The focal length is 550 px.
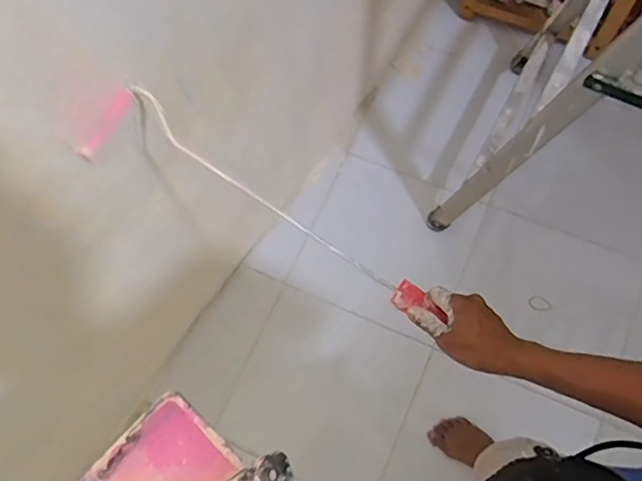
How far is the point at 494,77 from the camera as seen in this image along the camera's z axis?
1616 millimetres

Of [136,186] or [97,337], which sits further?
[97,337]

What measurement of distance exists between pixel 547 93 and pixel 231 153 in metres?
0.605

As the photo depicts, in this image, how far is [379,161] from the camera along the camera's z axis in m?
1.538

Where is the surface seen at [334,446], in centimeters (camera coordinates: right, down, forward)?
(3.1, 48.9, 131.1)

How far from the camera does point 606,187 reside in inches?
63.48

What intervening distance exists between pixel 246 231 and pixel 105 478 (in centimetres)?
97.1

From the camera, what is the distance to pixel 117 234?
35.93 inches

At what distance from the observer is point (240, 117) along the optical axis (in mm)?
1055

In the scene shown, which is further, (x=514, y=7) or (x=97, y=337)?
(x=514, y=7)

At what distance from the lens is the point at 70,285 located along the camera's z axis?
2.883 ft

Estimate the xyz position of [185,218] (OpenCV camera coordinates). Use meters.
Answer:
(-0.266, -0.044, 1.083)

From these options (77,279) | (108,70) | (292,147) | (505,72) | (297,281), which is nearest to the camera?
(108,70)

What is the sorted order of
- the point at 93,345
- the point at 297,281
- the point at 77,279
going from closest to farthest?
the point at 77,279 < the point at 93,345 < the point at 297,281

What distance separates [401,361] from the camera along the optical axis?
1.372 m

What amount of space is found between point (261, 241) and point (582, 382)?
1.058 m

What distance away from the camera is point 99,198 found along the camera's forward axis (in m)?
0.822

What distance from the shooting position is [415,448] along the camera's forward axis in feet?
4.291

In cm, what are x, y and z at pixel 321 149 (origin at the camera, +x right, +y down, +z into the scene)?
(0.1, -24.2, 146.9)

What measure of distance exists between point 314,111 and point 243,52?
379 millimetres

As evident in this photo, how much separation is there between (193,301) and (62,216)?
1.814ft

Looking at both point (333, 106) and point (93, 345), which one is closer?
point (93, 345)

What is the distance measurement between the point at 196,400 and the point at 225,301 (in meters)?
0.249
